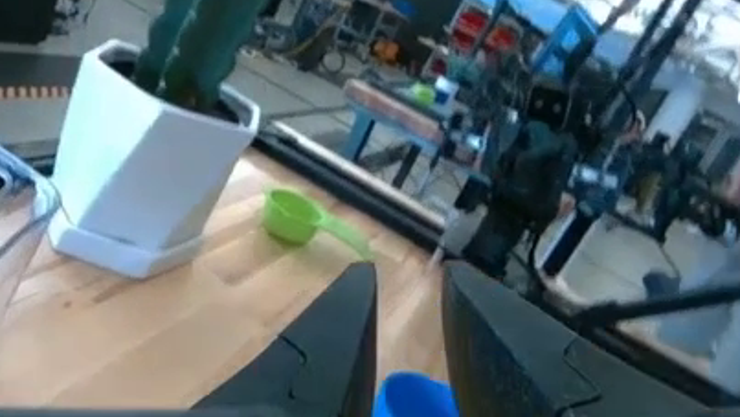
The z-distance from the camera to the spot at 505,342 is 7 cm.
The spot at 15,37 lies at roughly 338 cm from the camera.
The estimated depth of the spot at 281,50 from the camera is 524 cm.
